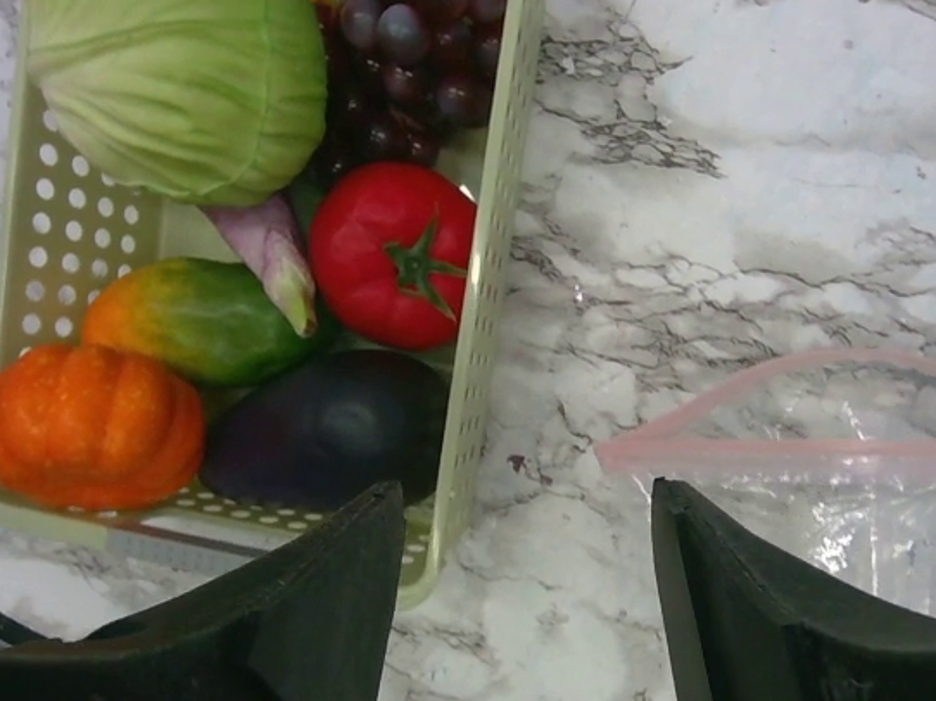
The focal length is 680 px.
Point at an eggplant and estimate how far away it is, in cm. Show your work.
Pixel: (353, 420)
Edges: (323, 356), (323, 510)
Size in pixels = 510 - 356 = 154 px
Physical size ≈ 6.6 cm
Distance from the camera = focal length × physical size / size in pixels = 680 × 6.6 / 154 = 29.1 cm
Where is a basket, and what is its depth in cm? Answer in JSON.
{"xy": [76, 230], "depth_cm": 31.0}
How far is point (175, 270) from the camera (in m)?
0.305
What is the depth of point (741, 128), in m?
0.319
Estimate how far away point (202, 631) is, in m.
0.071
